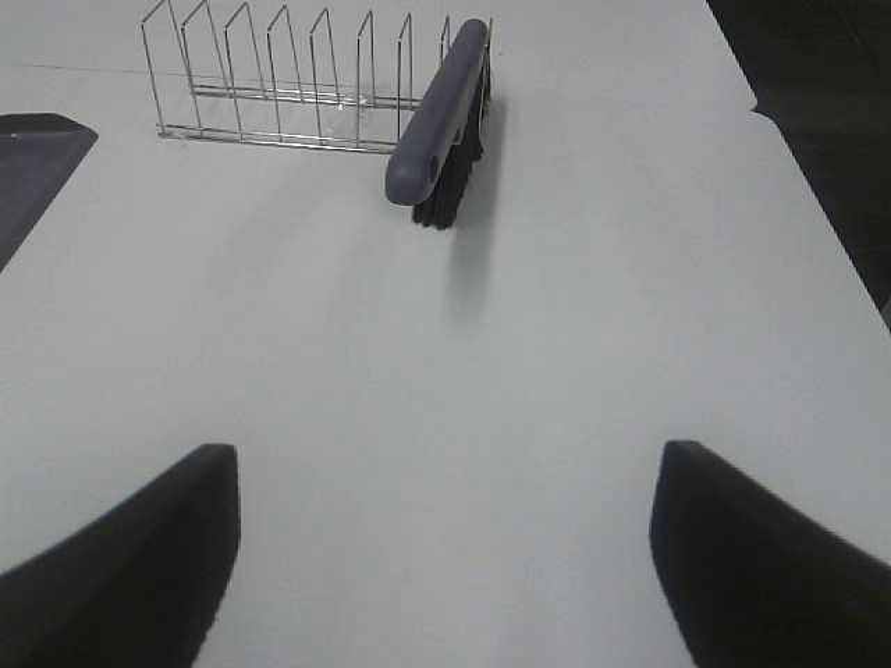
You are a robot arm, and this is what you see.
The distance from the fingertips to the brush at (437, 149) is 0.334 m.
